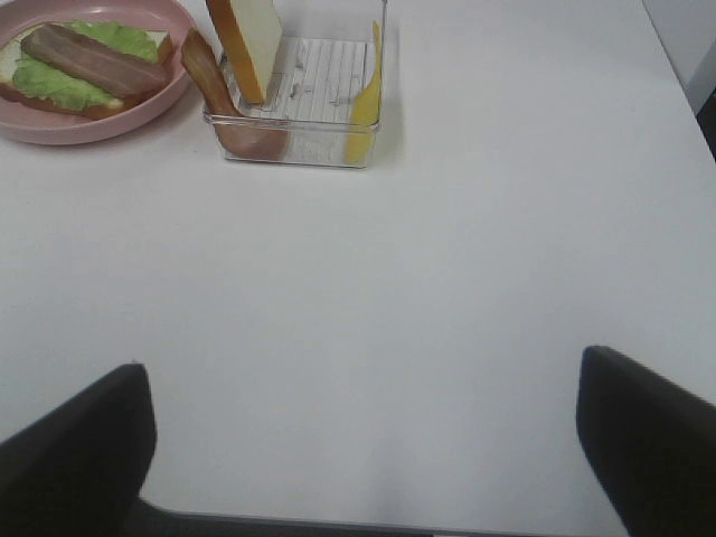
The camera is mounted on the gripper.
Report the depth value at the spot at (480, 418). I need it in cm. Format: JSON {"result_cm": 33.4}
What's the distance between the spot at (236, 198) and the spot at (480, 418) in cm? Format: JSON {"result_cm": 23.7}
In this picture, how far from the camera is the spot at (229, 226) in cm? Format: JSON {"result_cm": 41.3}
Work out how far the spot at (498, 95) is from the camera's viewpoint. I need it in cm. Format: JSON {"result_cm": 50.9}
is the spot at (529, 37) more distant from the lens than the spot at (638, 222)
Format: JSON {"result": true}
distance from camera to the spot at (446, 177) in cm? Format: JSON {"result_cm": 44.9}
